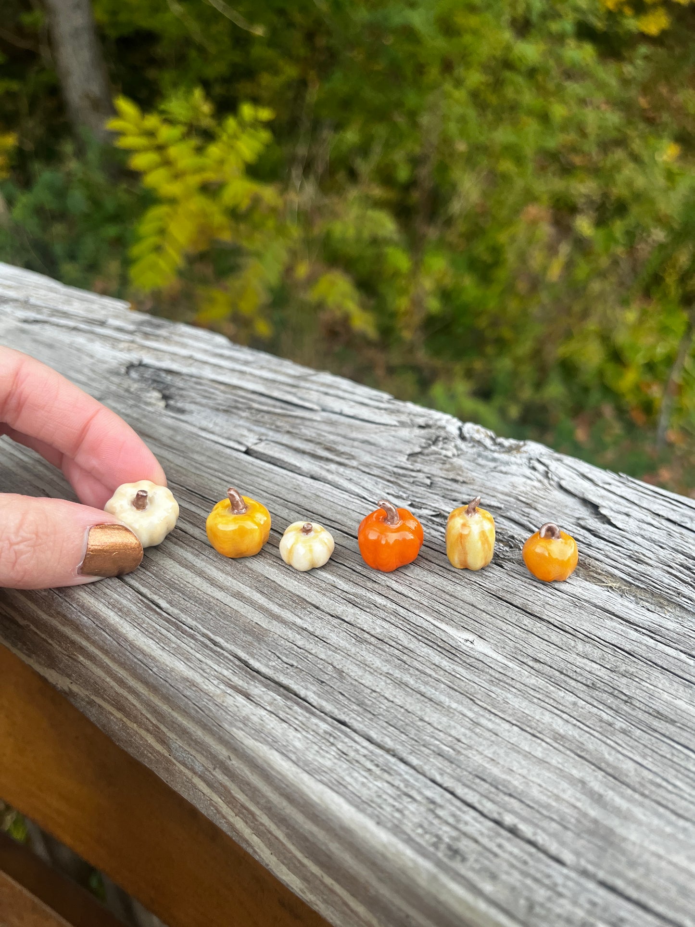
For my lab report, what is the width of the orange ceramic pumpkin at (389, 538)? Around 1.4 cm, I'd say.
